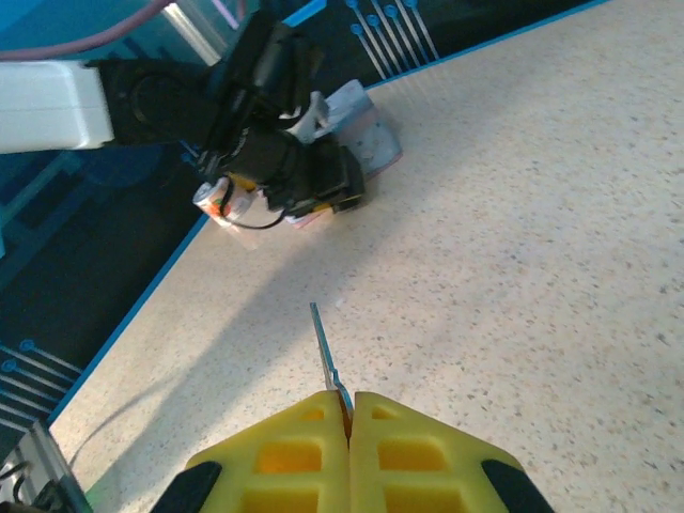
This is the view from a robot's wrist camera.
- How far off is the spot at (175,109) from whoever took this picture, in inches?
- 11.9 in.
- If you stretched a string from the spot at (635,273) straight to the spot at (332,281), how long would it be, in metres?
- 0.263 m.
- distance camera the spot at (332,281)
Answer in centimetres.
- 43.5 cm.
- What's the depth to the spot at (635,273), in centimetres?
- 25.6 cm.
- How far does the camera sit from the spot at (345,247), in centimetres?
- 46.0 cm.
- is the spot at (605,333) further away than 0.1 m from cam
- Yes.
